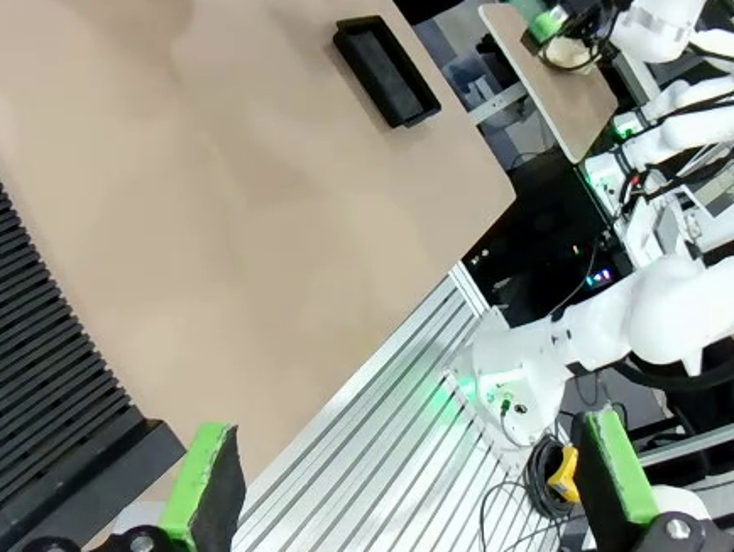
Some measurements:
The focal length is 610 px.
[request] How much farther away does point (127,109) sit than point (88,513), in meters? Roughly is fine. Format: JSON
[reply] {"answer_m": 0.21}
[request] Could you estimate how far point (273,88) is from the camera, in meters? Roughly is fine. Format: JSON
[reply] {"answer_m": 0.72}
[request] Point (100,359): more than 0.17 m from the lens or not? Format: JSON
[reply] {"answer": true}
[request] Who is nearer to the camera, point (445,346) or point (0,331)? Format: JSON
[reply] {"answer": "point (0,331)"}
